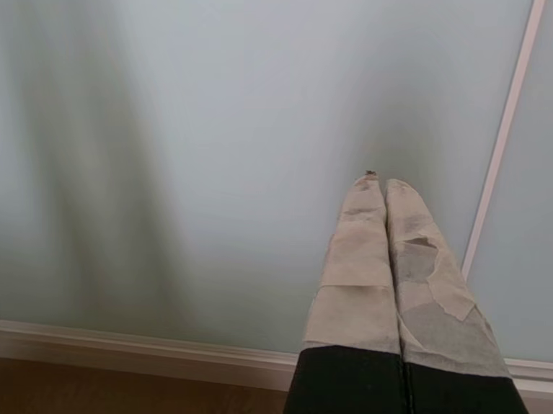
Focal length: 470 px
When pixel x=87, y=240 and pixel x=128, y=78 are compared by distance to the camera, the closer is pixel x=128, y=78.
The camera sees pixel x=112, y=53 at a depth of 594mm.
From the lens, pixel x=143, y=275 is about 801mm away.
Taking depth into account, pixel x=188, y=308 and pixel x=128, y=78 are 402mm apart.
The z-distance from the camera to pixel x=236, y=137 is 622mm.
The distance from the camera to pixel x=188, y=308 is 826mm.
Pixel x=474, y=32 sits 491mm from the camera.
